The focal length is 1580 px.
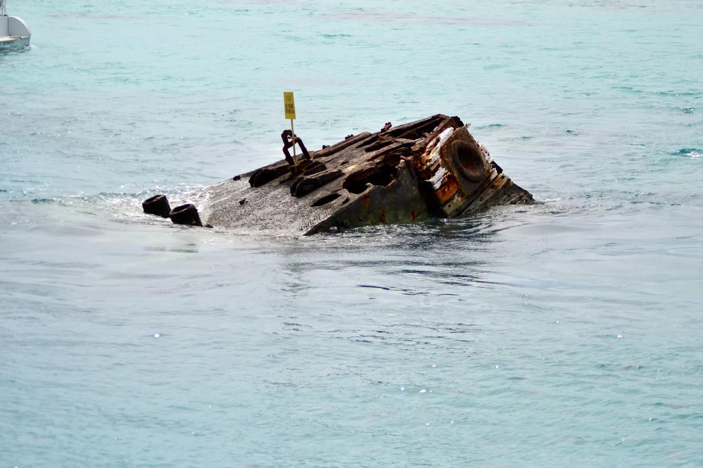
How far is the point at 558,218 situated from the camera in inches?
782

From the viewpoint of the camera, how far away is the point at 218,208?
1958 cm

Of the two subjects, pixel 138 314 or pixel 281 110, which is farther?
pixel 281 110

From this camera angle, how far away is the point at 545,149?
32562mm

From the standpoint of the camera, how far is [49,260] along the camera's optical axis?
1447cm

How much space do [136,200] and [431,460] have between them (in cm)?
1442

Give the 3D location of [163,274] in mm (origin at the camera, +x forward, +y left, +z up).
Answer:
(13883, 1652, -354)

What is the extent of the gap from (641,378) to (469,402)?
4.30ft

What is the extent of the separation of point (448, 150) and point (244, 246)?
3440 millimetres

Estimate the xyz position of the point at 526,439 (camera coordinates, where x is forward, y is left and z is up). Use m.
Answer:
(8.67, -0.96, -1.13)

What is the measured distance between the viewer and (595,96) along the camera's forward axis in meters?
47.7

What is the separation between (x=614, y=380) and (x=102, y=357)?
130 inches

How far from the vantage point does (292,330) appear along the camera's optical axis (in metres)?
11.4

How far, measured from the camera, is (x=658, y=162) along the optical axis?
28922 mm

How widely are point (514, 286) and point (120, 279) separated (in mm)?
3382

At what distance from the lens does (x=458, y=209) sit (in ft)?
61.7

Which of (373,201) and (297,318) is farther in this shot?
(373,201)

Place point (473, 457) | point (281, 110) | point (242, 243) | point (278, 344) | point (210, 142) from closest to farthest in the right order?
1. point (473, 457)
2. point (278, 344)
3. point (242, 243)
4. point (210, 142)
5. point (281, 110)

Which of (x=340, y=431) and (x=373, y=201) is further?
(x=373, y=201)

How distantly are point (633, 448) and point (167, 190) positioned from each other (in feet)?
54.6

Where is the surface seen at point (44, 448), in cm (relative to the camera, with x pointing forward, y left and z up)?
(827, 161, -113)

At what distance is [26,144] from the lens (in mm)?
31031

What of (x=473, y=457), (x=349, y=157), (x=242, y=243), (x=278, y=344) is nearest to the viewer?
(x=473, y=457)
